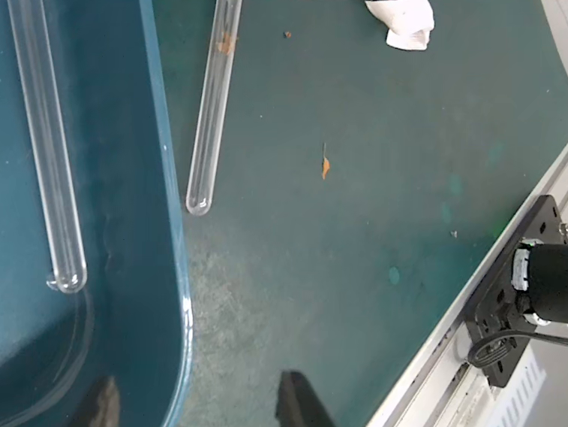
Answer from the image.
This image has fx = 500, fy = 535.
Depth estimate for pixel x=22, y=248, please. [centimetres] Approximately 20.6 cm.
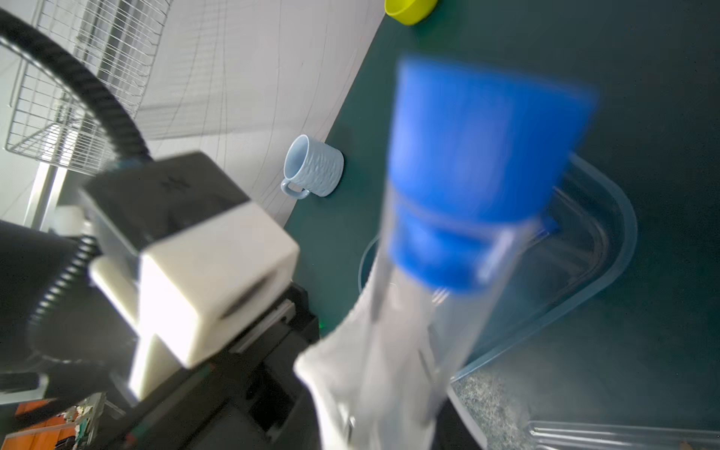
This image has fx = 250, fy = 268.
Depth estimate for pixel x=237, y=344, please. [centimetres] Approximately 9.7 cm.
